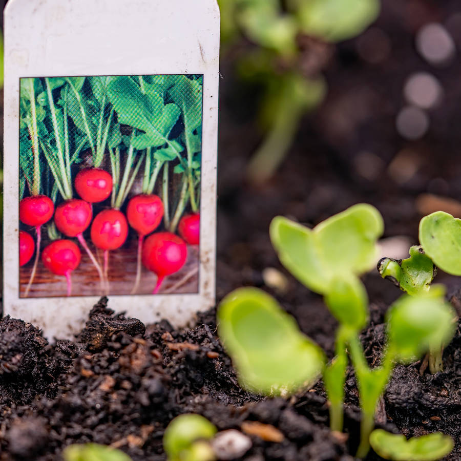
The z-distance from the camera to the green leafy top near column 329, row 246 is 9.7 centimeters.
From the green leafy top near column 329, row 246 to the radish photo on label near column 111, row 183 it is 3.8 centimeters.
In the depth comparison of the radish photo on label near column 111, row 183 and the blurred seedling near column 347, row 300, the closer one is the blurred seedling.
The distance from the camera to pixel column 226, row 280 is 16.1 centimeters.
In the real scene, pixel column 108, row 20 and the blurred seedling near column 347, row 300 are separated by 5.1 centimeters, point to point.
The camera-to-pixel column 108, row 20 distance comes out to 11.6 centimeters.
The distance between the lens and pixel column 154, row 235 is 12.6 centimeters.
